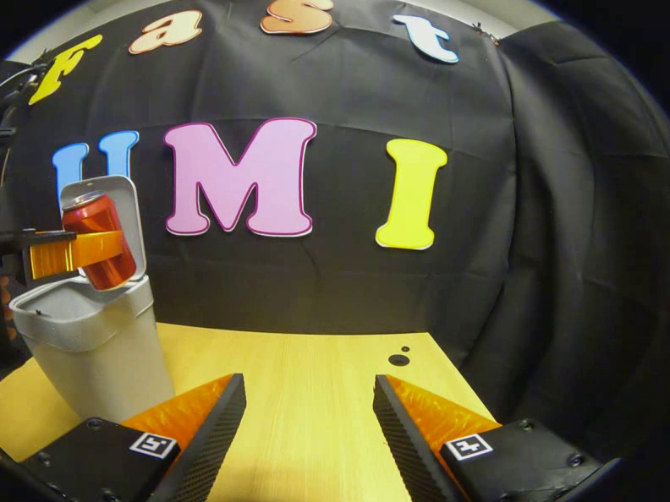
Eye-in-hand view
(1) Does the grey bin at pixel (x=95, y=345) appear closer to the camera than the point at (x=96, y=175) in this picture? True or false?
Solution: True
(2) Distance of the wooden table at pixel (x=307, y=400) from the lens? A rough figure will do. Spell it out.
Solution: Forty-six centimetres
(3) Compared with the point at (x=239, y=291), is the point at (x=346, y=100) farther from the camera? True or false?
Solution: False
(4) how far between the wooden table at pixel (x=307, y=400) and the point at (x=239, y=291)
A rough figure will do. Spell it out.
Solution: Thirty-five centimetres
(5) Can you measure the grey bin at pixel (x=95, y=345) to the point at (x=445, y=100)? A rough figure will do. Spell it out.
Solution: Ninety-three centimetres
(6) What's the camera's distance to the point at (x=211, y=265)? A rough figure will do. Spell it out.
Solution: Sixty-one centimetres
